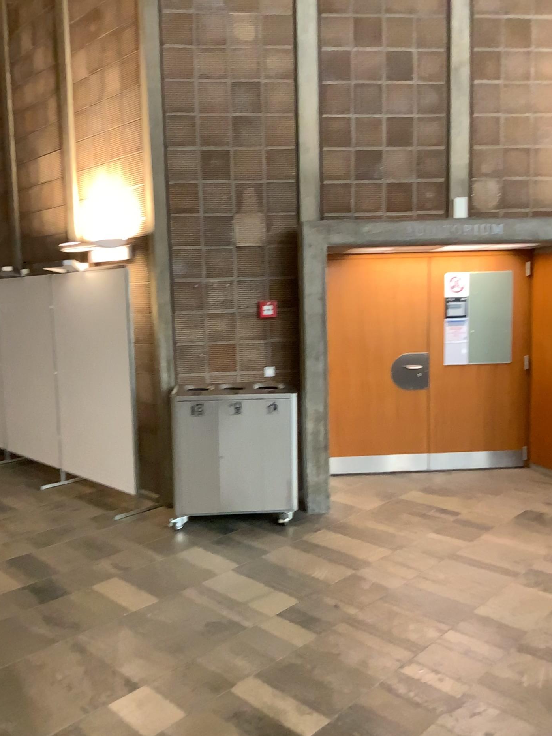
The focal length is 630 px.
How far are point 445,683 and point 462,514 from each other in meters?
2.15

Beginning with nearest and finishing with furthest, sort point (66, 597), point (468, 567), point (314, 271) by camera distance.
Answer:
point (66, 597) → point (468, 567) → point (314, 271)

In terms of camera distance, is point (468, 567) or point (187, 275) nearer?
point (468, 567)

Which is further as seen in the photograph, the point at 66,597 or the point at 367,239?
the point at 367,239

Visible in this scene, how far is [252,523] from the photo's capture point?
15.3ft

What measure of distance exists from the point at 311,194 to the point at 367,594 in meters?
2.92

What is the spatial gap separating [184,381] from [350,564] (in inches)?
75.7

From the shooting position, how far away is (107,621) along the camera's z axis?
3302mm

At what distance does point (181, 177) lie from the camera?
193 inches

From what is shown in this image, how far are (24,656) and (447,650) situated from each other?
1989 millimetres

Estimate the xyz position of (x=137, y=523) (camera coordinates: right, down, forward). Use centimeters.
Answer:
(-103, 116, 469)

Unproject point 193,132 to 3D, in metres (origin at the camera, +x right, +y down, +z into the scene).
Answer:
(-0.64, -1.83, 4.87)

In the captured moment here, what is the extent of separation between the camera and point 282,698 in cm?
264

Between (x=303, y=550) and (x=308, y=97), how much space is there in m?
3.38

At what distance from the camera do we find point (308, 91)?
15.9 feet

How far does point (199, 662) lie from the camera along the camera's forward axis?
9.57ft

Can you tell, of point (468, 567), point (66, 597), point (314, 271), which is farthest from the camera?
point (314, 271)

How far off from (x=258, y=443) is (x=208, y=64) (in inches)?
116

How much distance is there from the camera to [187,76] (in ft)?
15.8

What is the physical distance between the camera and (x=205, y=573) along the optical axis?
3833mm

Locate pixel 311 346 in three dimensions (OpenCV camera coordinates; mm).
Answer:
(272, -168, 4775)

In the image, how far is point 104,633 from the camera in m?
3.19

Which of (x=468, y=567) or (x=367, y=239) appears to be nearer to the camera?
(x=468, y=567)
